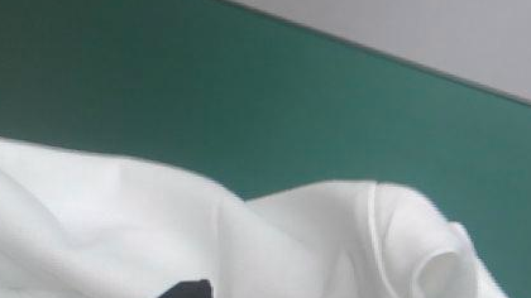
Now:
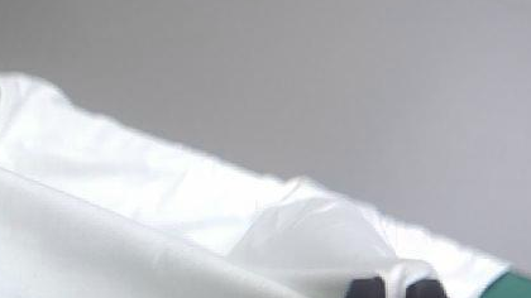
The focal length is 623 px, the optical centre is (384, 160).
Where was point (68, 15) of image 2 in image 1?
out of view
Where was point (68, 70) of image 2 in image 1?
out of view
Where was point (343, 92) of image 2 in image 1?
out of view
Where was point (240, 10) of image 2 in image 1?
out of view
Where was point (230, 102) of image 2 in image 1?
out of view
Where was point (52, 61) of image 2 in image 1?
out of view
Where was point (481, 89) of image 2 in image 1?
out of view
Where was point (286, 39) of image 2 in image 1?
out of view
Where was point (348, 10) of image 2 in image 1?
out of view
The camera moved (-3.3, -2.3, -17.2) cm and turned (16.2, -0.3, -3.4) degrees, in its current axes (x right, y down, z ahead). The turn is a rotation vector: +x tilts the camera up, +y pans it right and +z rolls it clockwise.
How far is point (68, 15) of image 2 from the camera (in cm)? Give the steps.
In image 1: out of view, so can't triangulate
Depth by eye ≈ 69.4 cm
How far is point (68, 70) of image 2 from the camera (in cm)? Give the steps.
In image 1: out of view, so can't triangulate
Depth by eye ≈ 64.0 cm
